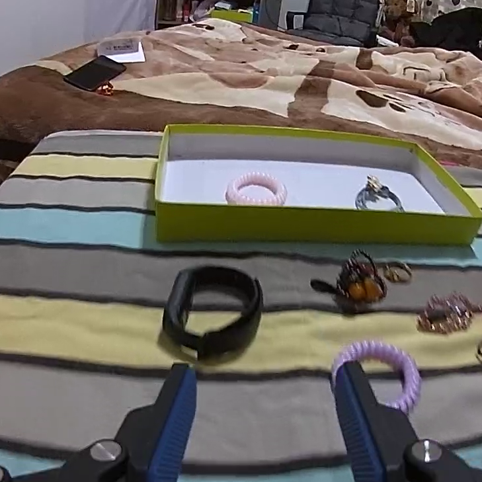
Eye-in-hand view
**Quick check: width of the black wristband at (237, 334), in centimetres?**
5.2 cm.

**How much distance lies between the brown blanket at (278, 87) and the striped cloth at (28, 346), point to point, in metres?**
0.804 m.

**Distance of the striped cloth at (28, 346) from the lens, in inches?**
7.8 in.

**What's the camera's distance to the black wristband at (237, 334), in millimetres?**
215 mm.

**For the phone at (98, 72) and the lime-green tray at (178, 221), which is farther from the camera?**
The phone.

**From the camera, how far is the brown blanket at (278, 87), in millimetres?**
845 mm.

